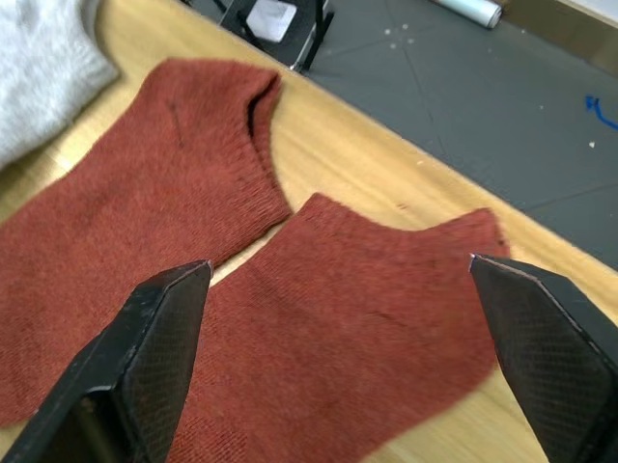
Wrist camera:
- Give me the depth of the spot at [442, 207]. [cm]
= 15.3
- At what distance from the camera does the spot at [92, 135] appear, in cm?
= 18.1
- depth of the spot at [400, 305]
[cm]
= 13.5
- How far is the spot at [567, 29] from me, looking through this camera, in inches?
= 32.2
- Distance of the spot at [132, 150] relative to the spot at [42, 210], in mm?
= 47
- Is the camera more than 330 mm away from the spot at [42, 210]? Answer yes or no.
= no
